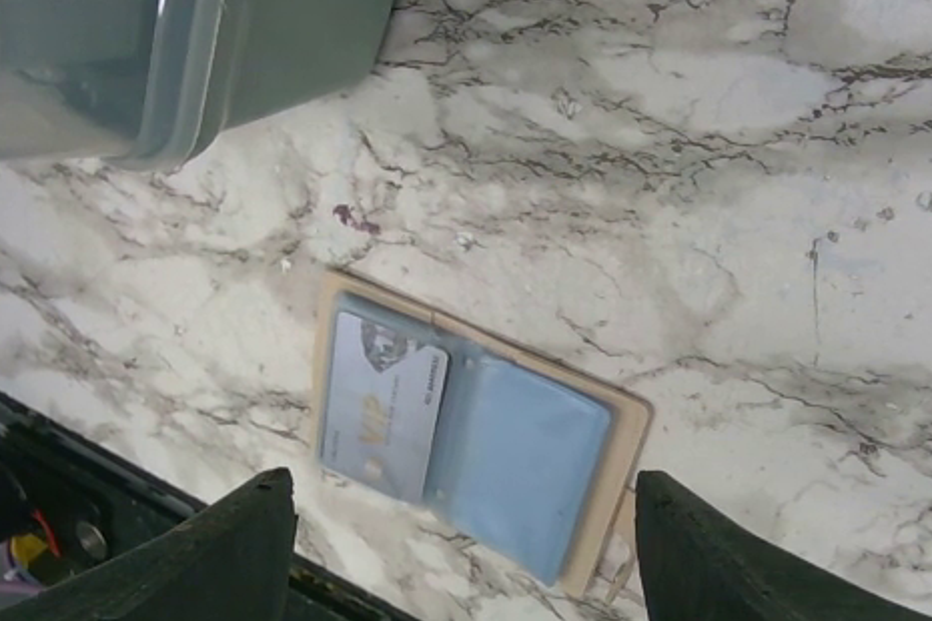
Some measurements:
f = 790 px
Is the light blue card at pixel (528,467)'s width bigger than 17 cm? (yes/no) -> no
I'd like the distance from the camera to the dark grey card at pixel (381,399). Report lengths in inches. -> Around 13.9 in.
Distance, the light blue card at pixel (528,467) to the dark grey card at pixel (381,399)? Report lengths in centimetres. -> About 7.3 cm, straight-line.
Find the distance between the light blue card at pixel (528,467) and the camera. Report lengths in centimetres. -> 33.6 cm or so.
